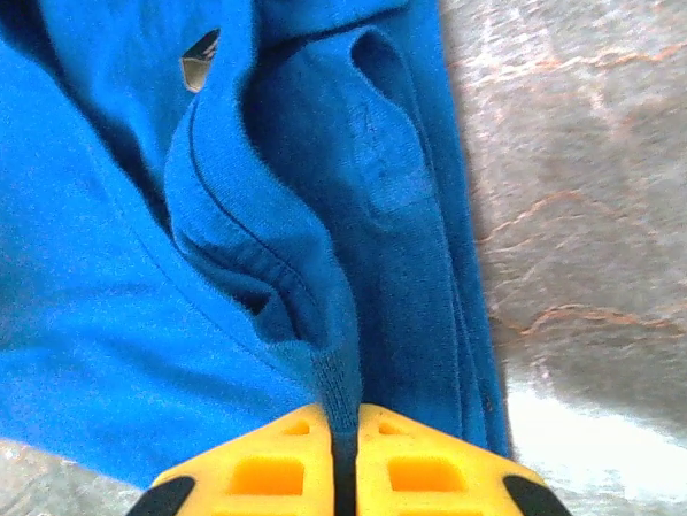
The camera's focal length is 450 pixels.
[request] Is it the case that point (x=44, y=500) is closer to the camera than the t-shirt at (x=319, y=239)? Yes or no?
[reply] no
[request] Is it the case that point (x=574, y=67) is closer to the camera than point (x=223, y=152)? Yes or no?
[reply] yes
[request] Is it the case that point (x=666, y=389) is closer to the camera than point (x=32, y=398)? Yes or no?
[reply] yes
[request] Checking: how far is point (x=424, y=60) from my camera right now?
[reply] roughly 4.1 inches
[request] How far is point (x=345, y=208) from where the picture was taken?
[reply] roughly 4.5 inches
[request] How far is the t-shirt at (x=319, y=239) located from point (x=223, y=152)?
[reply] roughly 1.3 inches
